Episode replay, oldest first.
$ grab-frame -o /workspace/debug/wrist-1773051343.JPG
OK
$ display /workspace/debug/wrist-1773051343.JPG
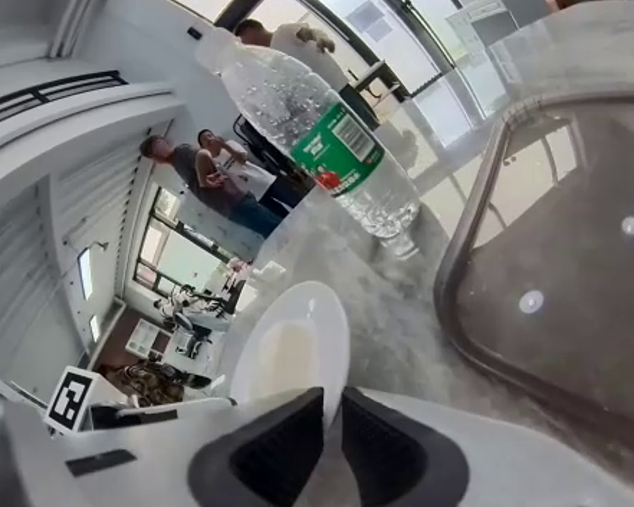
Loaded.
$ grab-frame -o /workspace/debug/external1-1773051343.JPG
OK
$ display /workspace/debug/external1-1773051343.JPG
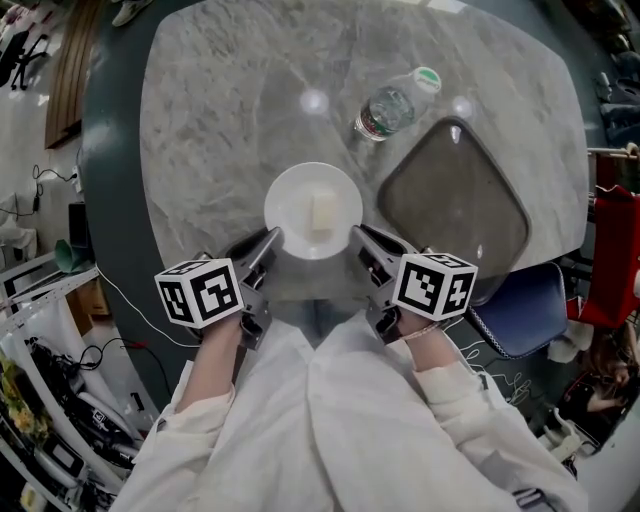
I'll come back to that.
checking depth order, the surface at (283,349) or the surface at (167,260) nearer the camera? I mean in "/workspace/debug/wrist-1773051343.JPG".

surface at (283,349)

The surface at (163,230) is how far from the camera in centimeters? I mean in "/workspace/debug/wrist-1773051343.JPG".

380

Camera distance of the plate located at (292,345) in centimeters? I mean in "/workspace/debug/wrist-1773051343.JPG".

14

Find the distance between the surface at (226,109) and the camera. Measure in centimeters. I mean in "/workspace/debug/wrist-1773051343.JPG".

259

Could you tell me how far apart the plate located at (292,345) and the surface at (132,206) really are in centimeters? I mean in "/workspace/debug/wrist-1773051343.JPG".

464

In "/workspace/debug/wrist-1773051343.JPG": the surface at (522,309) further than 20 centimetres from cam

no

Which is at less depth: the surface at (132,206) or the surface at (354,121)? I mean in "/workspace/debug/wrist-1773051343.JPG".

surface at (354,121)

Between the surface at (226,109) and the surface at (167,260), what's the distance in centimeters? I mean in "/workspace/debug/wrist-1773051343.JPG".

318

